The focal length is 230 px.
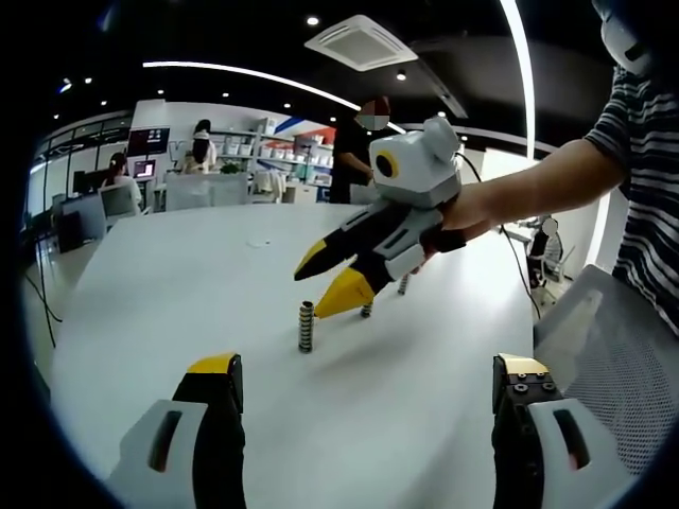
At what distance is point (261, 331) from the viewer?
0.234 meters

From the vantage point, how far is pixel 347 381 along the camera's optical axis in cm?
19.3

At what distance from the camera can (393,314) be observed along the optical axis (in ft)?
1.058

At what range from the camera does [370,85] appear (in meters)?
2.986

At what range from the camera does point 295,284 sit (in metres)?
0.359

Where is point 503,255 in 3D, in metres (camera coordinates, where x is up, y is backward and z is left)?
(0.027, -0.910, -0.684)

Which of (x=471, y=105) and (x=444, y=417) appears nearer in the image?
(x=444, y=417)

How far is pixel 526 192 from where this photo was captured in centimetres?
19.0

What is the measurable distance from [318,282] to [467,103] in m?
4.009

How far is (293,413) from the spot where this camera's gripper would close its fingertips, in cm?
9.3

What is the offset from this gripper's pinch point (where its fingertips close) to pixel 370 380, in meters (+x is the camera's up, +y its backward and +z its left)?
(-0.059, -0.083, -0.008)

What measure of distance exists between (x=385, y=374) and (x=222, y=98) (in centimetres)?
504.1

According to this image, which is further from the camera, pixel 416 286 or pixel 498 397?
pixel 416 286

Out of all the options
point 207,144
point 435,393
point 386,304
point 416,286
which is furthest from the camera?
point 207,144

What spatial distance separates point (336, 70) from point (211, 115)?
2.552 m

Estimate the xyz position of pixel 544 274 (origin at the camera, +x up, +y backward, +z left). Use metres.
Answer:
(-0.206, -2.570, -2.835)

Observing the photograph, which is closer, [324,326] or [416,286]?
[324,326]

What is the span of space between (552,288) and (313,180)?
16.612 feet

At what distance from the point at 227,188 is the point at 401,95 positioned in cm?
367.3

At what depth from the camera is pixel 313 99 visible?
386.7cm

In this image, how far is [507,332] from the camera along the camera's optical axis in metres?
0.303

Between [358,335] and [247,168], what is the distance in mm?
4760

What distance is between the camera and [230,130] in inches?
128.80

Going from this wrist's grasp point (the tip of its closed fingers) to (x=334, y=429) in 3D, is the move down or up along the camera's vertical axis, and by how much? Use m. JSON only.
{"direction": "down", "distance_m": 0.075}

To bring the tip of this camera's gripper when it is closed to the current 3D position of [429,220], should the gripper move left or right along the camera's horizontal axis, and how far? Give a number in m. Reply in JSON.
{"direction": "right", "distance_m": 0.057}

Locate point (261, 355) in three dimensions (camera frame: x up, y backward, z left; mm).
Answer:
(-97, -200, 100)

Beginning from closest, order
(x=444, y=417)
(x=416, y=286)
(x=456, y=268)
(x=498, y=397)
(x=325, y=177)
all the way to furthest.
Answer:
(x=498, y=397)
(x=444, y=417)
(x=416, y=286)
(x=456, y=268)
(x=325, y=177)
